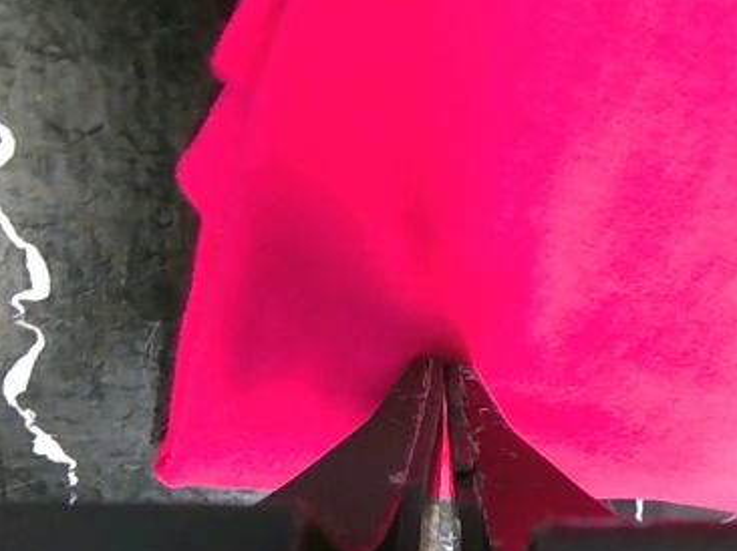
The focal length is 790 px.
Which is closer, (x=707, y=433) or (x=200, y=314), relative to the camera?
(x=200, y=314)

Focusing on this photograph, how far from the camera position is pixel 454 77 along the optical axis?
0.393 ft

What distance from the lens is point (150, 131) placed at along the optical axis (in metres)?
0.132

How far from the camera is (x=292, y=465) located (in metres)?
0.149

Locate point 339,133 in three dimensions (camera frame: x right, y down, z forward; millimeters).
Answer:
(-4, -22, 122)

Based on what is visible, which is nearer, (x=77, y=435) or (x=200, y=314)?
(x=200, y=314)

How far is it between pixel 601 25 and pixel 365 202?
4.6 centimetres

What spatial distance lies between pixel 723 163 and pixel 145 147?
9.7 centimetres

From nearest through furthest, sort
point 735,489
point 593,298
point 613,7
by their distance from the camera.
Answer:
point 613,7
point 593,298
point 735,489

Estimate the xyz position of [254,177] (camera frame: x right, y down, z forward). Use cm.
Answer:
(-1.7, -1.5, 12.3)

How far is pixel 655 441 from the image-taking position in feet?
0.506

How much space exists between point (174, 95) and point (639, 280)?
85 mm

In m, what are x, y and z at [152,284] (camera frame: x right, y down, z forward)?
(-0.038, 0.002, 0.144)

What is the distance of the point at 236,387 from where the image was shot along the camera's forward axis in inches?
5.49

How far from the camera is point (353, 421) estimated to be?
14.5 centimetres

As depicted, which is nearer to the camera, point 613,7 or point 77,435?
point 613,7

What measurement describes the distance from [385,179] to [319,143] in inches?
0.47

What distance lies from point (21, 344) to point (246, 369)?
4.0 centimetres

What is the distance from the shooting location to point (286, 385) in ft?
0.460

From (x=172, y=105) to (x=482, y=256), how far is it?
5.7 cm

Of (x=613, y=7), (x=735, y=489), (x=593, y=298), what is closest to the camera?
(x=613, y=7)

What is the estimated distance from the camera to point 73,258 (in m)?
0.139

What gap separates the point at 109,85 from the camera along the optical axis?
12.8 centimetres
